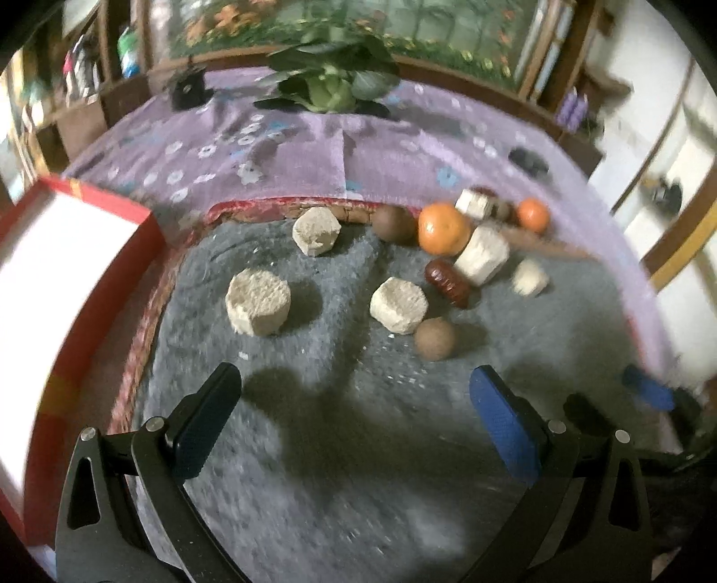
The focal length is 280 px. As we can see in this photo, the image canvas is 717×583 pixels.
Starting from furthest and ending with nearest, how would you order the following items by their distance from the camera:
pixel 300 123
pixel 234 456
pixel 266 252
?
1. pixel 300 123
2. pixel 266 252
3. pixel 234 456

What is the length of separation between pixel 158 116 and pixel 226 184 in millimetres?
283

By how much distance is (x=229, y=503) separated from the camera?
0.266 ft

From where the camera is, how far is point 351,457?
10.2cm

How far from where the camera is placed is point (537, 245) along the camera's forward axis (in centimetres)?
19.3

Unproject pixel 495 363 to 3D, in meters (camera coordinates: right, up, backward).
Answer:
(0.079, -0.040, -0.138)

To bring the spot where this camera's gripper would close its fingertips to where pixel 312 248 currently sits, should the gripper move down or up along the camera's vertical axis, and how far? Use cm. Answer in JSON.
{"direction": "up", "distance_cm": 5.9}

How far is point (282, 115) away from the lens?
27.7 cm

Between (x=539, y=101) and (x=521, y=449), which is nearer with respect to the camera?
(x=521, y=449)

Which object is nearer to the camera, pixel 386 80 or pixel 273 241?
pixel 273 241

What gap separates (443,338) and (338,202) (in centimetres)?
11.2

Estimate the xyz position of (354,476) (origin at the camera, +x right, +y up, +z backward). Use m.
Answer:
(0.000, -0.077, -0.097)

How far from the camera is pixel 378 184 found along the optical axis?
0.213m

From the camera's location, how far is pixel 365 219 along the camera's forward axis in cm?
17.3

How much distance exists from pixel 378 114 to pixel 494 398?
0.344 meters

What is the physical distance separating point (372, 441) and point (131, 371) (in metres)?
0.122

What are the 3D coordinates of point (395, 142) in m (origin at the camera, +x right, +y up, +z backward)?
(0.043, 0.162, -0.266)

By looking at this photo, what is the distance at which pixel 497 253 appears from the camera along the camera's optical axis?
0.481 ft

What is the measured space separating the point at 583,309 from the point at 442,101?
0.458 metres

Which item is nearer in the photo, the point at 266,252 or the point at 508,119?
the point at 266,252

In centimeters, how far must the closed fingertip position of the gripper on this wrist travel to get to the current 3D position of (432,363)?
3.9

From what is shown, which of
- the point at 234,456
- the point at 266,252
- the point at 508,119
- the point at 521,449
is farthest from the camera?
the point at 508,119

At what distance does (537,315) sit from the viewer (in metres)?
0.162

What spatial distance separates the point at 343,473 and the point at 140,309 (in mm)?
138

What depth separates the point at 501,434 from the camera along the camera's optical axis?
2.95 inches

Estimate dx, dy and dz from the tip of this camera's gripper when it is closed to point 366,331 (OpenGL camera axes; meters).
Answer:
(0.006, 0.016, -0.007)

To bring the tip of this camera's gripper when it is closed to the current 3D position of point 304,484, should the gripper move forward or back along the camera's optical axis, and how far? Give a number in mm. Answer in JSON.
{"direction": "back", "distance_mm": 38}
